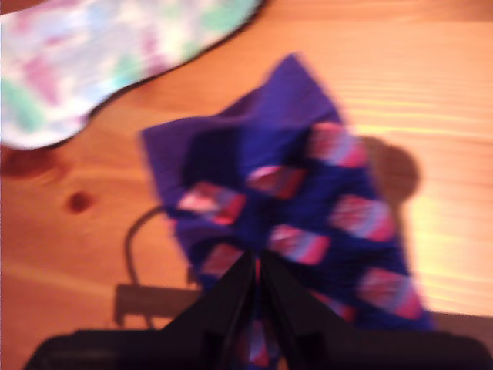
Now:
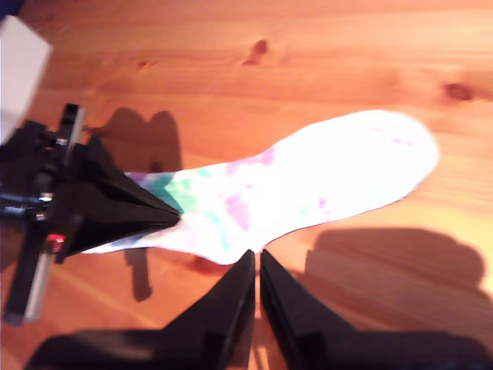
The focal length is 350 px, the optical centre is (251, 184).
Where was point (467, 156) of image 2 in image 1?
out of view
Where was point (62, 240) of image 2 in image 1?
out of view
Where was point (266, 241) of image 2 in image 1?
[85, 110]
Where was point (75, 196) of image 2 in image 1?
out of view
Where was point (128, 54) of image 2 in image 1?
out of view
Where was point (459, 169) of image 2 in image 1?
out of view
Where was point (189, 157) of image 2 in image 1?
out of view
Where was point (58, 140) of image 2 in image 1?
out of view
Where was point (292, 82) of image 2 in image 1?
out of view
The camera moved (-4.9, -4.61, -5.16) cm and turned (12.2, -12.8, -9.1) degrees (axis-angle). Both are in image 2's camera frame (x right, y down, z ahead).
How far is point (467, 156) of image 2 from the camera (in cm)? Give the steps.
Same point in image 1: out of view, so can't triangulate
Depth ≈ 21.5 cm
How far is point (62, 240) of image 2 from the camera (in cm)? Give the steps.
Same point in image 1: out of view, so can't triangulate
Depth ≈ 22.2 cm
